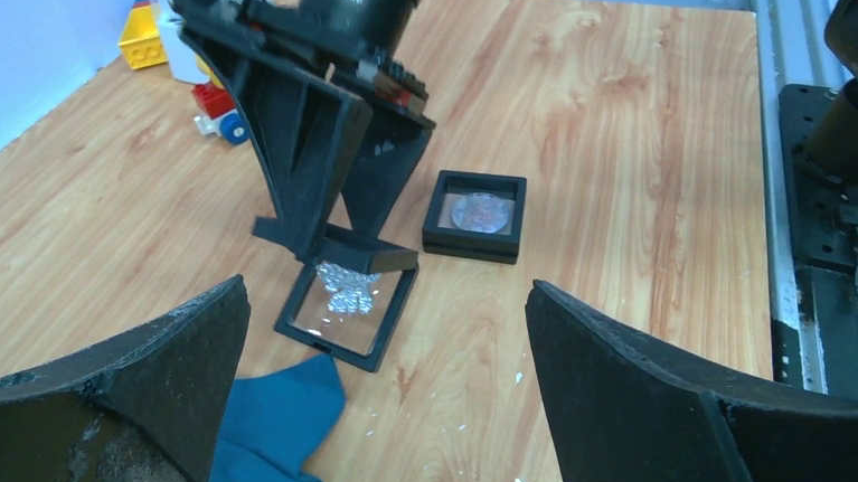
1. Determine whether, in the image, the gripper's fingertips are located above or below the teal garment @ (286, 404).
above
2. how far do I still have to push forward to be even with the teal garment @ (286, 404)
24 mm
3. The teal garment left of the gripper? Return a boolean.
true
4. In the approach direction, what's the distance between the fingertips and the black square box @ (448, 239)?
137 mm
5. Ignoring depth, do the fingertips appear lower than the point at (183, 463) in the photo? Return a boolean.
false
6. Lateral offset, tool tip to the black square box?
right 41 mm
